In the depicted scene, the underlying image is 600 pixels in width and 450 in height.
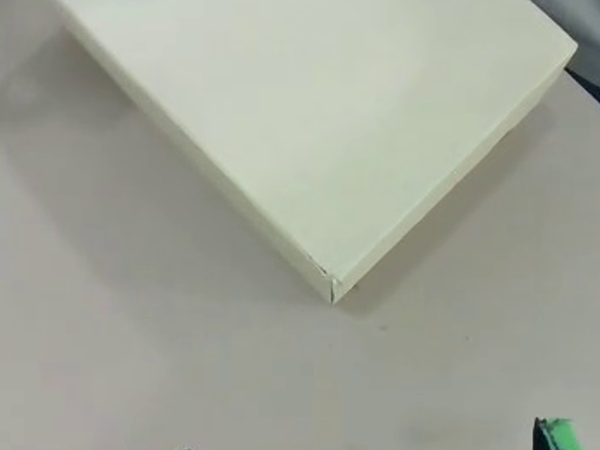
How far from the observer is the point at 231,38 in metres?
0.369

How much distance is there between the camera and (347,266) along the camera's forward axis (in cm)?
33.6

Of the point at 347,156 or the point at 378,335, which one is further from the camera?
the point at 378,335

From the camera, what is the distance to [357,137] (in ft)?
1.151

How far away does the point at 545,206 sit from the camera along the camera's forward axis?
457mm

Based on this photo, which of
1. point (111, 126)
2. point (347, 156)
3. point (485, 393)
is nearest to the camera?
point (347, 156)

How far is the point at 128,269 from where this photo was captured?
1.522 ft

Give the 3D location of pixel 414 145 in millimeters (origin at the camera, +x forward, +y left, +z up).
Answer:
(348, -64, 45)

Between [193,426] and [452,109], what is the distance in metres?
0.283

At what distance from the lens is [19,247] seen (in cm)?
47.3

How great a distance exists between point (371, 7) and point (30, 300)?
33.4 centimetres

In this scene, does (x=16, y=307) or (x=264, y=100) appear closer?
(x=264, y=100)

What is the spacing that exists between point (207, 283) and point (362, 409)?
0.475 feet

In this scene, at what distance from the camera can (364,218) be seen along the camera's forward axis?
1.118 ft

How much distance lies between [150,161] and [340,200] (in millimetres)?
199

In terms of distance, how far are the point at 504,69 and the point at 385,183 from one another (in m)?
0.104

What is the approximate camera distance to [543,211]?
0.456 meters

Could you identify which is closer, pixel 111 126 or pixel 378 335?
pixel 378 335

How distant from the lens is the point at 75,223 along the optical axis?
47.4 cm

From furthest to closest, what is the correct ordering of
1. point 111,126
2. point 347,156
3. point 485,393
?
point 111,126, point 485,393, point 347,156

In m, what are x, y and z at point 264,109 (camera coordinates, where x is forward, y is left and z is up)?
(0.357, 0.021, 0.066)

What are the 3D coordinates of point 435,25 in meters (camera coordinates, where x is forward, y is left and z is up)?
(0.364, -0.081, 0.123)

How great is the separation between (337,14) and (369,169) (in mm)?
101
